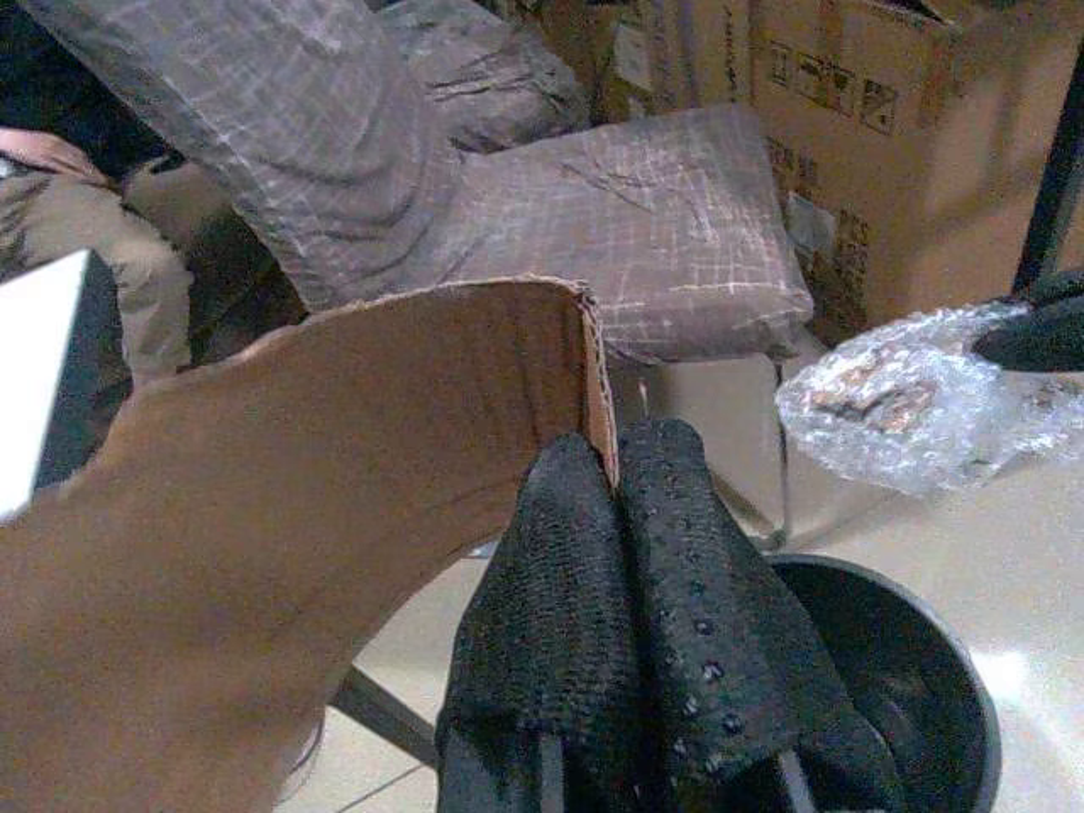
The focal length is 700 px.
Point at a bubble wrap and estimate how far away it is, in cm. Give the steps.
Location: (901, 410)
Opposite edges: (909, 319), (953, 487)
Size in pixels = √((953 - 909)² + (487 - 319)²) = 174 px
Real size ≈ 6.8 cm
Distance = focal length · real size / size in pixels = 700 · 6.8 / 174 = 27.4 cm
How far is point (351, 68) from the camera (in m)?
0.75
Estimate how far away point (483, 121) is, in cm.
99.3
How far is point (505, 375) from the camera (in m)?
0.15
